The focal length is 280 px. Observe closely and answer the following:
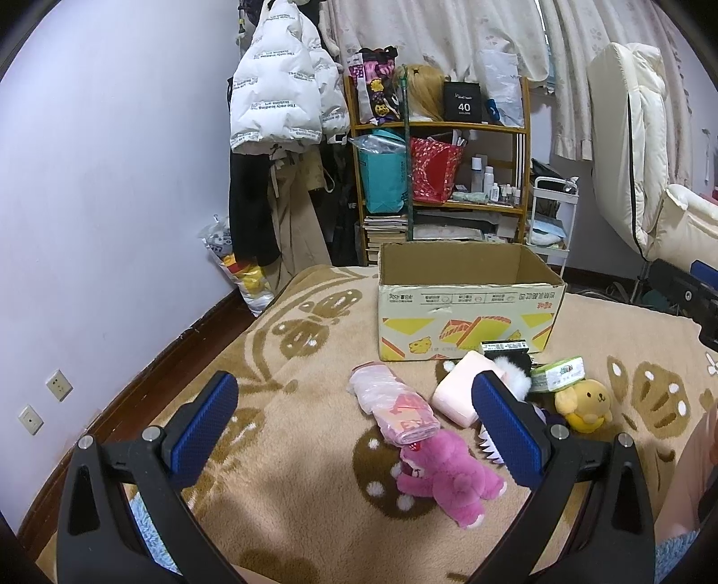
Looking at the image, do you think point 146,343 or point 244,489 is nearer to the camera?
point 244,489

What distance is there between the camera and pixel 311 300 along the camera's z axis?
1.762 ft

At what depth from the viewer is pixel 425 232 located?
3.708 ft

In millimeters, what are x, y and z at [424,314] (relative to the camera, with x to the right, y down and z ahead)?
(80, 25, 313)

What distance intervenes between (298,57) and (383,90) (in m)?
0.349

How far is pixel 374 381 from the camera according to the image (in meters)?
0.290

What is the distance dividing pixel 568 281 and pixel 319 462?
154.8 centimetres

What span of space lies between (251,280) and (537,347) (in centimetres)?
108.9

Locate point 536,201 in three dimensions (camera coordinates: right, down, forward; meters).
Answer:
(0.842, -0.423, 1.034)

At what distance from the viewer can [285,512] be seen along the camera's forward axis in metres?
0.197

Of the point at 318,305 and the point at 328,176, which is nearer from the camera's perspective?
the point at 318,305

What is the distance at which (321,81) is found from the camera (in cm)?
74.1

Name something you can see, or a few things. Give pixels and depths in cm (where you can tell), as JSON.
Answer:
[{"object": "open cardboard box", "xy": [466, 309], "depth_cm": 30.5}, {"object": "pink roll-cake cushion", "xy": [459, 393], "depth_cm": 25.8}, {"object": "pink plush", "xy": [444, 478], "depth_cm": 19.3}, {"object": "purple wall", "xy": [90, 224]}]

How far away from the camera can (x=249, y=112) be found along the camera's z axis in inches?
25.83

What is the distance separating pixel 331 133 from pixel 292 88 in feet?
0.842

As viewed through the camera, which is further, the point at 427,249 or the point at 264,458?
the point at 427,249

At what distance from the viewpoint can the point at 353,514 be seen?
19.7cm

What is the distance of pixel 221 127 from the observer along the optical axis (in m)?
0.997
